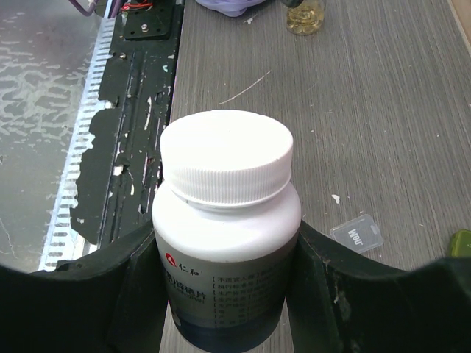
width across the cap at column 226, row 158:
4 centimetres.
estimated depth of the cap at column 226, row 158:
8 centimetres.
the white pill bottle distance from viewpoint:
8 centimetres.
